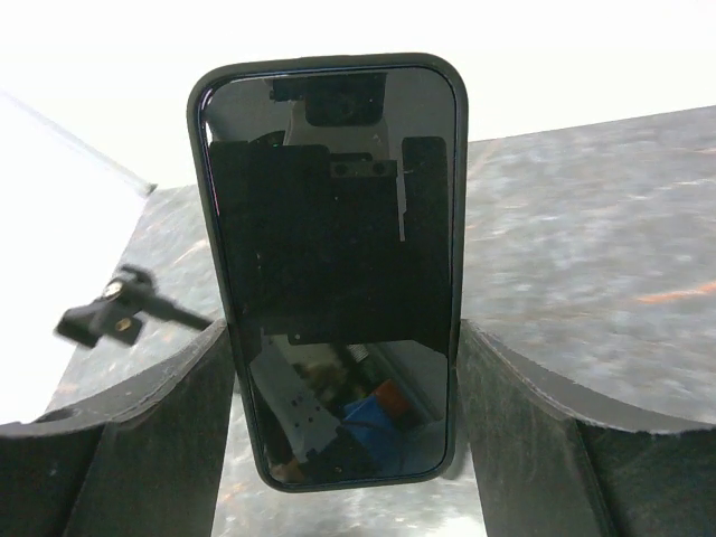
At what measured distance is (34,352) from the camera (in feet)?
2.493

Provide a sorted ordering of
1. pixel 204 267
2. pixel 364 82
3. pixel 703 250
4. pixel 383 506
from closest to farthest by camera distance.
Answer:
pixel 364 82 < pixel 703 250 < pixel 383 506 < pixel 204 267

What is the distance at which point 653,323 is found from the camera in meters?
0.295

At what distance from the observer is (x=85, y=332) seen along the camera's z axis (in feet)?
1.157

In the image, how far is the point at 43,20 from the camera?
0.534 m

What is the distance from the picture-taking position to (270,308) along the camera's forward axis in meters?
0.134

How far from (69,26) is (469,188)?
1.702ft

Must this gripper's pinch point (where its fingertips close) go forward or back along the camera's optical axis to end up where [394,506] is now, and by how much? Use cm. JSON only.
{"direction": "forward", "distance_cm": 19.0}

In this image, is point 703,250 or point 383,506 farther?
point 383,506

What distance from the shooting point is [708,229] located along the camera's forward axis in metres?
0.301

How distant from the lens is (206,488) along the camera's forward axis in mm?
108

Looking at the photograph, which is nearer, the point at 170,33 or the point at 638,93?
the point at 638,93

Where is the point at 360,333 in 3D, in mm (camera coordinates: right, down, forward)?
(2, 21, 139)

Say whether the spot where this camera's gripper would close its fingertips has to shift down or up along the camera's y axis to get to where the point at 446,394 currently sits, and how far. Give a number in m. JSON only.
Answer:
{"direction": "down", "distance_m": 0.022}

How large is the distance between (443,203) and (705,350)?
25.5 cm

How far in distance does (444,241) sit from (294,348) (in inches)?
2.28

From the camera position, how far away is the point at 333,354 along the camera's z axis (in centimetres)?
14.2

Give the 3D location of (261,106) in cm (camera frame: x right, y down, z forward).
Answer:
(-2.4, -4.2, 11.2)

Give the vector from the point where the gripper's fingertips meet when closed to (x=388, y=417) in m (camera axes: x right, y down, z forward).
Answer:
(0.013, 0.031, 0.003)

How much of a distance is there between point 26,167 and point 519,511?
0.917m

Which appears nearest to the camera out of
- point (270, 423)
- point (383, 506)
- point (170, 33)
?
point (270, 423)

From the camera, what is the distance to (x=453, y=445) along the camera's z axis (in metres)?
0.162

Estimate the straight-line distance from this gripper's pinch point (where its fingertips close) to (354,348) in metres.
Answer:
0.009

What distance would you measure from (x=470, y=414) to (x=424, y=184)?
0.069 metres

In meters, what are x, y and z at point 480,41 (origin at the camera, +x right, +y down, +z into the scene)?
(0.111, -0.203, 0.388)

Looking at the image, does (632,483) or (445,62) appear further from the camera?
(445,62)

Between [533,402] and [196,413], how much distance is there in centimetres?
7.4
